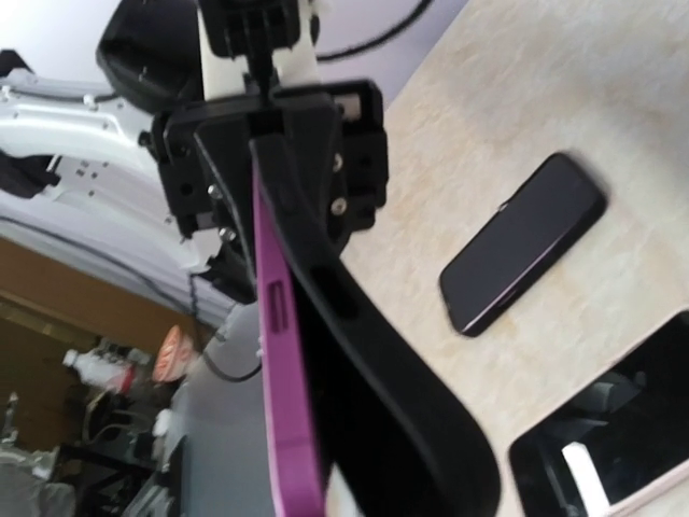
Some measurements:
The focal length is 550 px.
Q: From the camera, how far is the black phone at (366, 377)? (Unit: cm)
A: 9.5 cm.
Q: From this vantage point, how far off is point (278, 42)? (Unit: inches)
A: 7.6 in.
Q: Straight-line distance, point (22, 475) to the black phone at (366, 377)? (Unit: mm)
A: 3114 mm.
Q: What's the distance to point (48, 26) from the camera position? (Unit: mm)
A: 658 mm.
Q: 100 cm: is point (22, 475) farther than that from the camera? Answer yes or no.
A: Yes.
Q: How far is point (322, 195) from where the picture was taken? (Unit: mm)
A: 190 mm.
